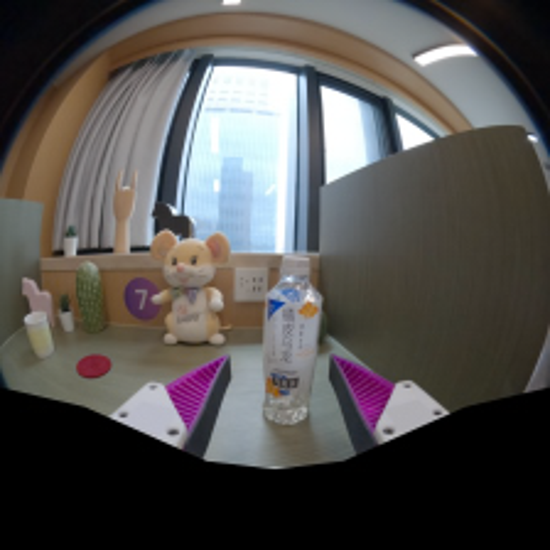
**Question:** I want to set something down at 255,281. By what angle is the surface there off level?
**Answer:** 90°

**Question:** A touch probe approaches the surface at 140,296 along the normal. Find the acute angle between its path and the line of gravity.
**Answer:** 90°

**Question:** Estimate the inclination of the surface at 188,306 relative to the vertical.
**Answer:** 16°

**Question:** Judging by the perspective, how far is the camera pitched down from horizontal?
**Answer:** 8°

